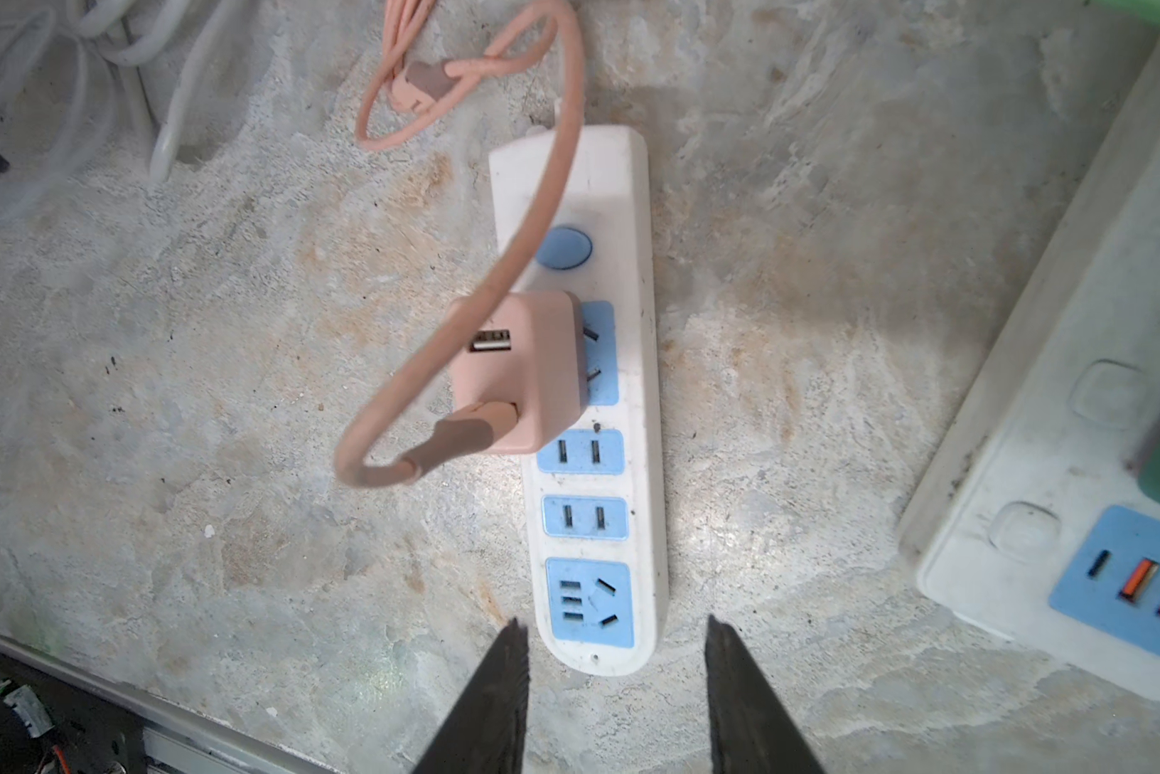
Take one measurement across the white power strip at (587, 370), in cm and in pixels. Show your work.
True size ≈ 18.4 cm
Edge pixels: (577, 151), (602, 674)
Apparent size = √((602 − 577)² + (674 − 151)²) = 524 px
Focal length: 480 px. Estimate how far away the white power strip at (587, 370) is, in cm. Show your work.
Depth = focal length × true size ÷ apparent size = 480 × 18.4 ÷ 524 = 16.9 cm
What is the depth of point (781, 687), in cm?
20.5
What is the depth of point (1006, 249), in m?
0.158
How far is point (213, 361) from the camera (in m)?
0.257
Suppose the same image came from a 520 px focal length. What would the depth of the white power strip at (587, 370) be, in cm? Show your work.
Depth = focal length × true size ÷ apparent size = 520 × 18.4 ÷ 524 = 18.3 cm
